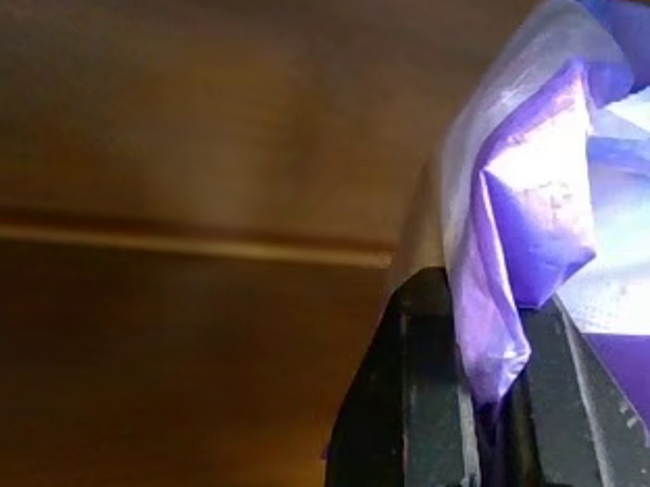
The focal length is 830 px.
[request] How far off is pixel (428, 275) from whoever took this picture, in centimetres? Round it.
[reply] 9 cm
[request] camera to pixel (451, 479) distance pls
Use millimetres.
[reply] 71 mm
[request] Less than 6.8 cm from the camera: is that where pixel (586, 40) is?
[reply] No
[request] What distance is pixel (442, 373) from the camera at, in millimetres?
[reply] 80 mm
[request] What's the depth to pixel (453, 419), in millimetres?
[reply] 76 mm
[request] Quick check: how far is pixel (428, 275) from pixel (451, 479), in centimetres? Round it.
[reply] 3 cm
